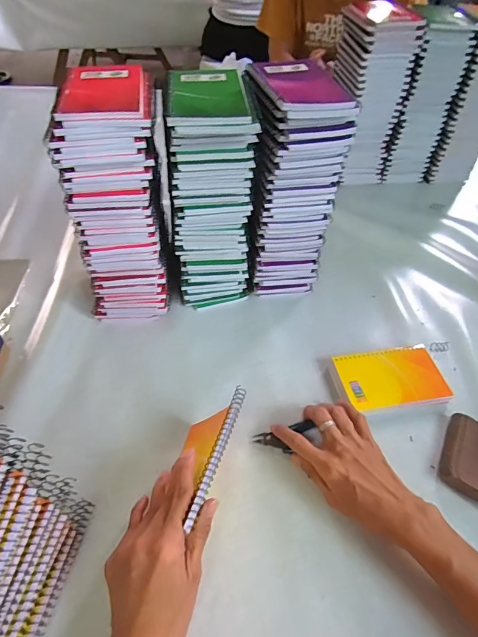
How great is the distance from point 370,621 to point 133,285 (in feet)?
1.43

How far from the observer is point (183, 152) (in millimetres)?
412

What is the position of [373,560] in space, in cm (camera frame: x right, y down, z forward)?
(12.6, 22.7, 36.8)

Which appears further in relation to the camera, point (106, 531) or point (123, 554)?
point (106, 531)

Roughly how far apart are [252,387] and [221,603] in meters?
0.23

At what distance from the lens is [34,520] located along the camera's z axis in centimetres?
32.7

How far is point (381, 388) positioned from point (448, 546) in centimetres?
18.4

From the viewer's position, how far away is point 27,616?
31.6 cm

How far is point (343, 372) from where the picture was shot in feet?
1.64

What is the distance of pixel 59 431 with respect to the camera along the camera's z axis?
431 millimetres

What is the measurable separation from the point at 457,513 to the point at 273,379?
9.59 inches

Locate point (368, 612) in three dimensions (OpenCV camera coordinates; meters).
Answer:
(0.112, 0.255, 0.341)

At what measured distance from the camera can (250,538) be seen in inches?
14.92

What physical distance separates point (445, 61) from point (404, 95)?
77mm

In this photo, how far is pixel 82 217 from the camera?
0.45 metres

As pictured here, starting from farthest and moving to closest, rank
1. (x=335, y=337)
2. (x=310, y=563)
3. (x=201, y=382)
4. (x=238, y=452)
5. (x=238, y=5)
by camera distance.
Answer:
(x=238, y=5), (x=335, y=337), (x=201, y=382), (x=238, y=452), (x=310, y=563)

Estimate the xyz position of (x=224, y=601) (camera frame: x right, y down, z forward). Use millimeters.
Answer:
(-13, 250, 348)

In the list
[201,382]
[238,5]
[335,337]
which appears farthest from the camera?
[238,5]

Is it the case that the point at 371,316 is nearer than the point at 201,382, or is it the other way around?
the point at 201,382

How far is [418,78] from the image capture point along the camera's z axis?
27.30 inches

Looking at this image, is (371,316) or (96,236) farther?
(371,316)

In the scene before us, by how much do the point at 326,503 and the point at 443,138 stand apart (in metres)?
0.73

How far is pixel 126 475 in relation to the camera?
0.42 m
